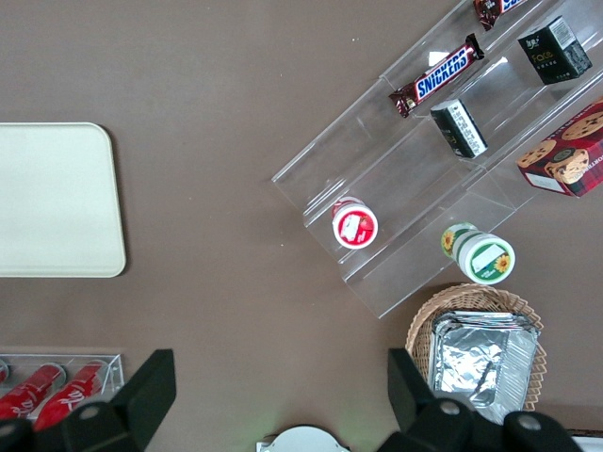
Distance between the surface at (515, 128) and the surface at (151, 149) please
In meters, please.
About 0.562 m apart.
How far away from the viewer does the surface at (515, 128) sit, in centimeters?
The surface at (515, 128) sits about 56.1 cm away.
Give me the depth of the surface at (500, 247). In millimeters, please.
Its depth is about 374 mm.
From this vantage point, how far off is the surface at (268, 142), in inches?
I'd say 23.2 in.
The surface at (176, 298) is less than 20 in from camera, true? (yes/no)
no
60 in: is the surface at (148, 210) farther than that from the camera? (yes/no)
no
